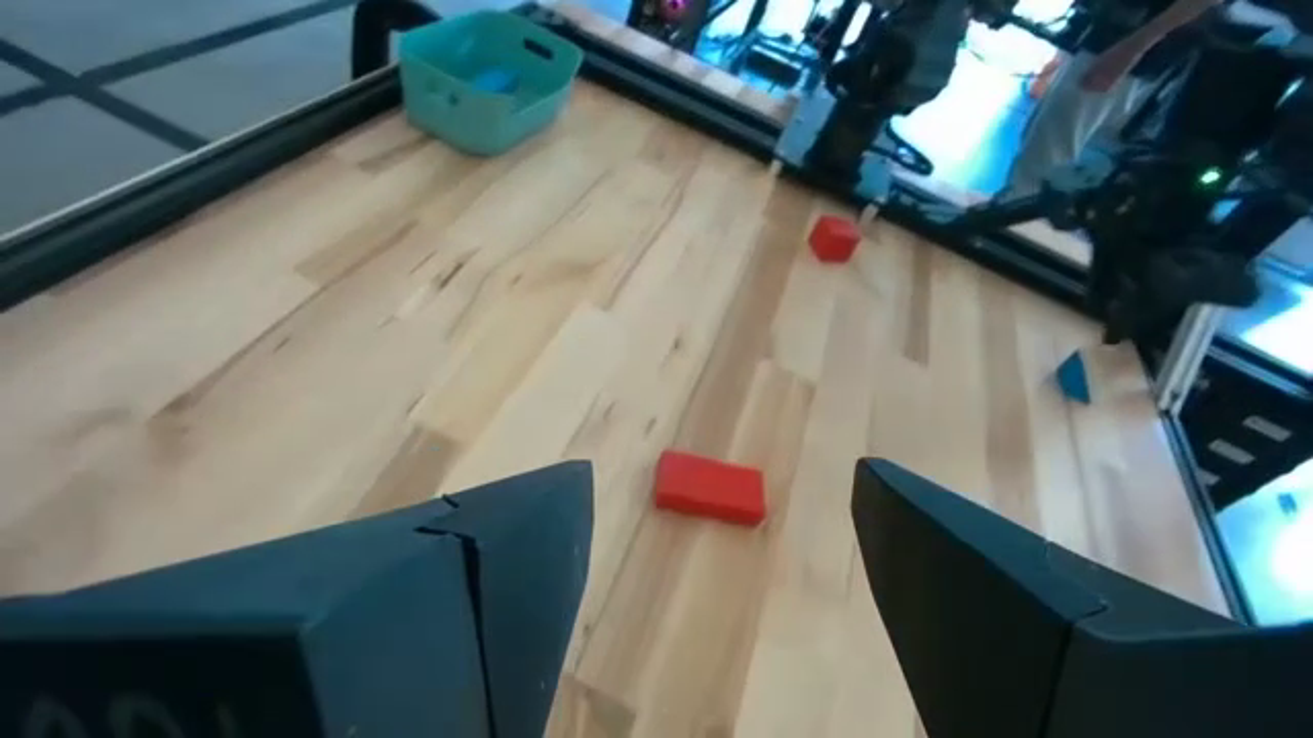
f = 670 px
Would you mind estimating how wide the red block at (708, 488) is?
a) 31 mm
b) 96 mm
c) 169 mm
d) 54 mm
a
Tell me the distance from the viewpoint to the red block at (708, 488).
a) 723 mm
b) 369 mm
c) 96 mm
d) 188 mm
b
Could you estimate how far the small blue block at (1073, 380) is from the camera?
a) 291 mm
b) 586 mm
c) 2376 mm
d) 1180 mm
b
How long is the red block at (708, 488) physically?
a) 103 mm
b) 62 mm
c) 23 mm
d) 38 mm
b
